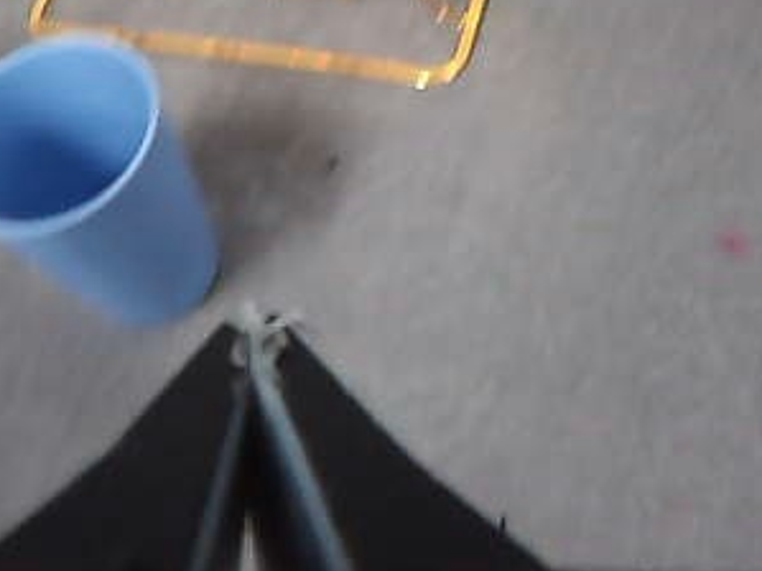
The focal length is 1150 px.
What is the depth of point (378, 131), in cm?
48.7
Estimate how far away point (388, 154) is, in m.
0.48
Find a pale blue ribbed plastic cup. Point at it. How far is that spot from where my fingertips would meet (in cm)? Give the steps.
Where the fingertips would meet: at (274, 401), depth ≈ 12.3 cm
Pale blue ribbed plastic cup: at (59, 154), depth ≈ 46.0 cm
Ahead = object depth - fingertip depth = 46.0 - 12.3 = 33.7 cm
Right of the fingertips ≈ -8.3 cm
Down from the fingertips ≈ -1.8 cm
Total distance = √(ahead² + right² + down²) = √(33.7² + (-8.3)² + (-1.8)²) = 34.8 cm
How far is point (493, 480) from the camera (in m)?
0.39
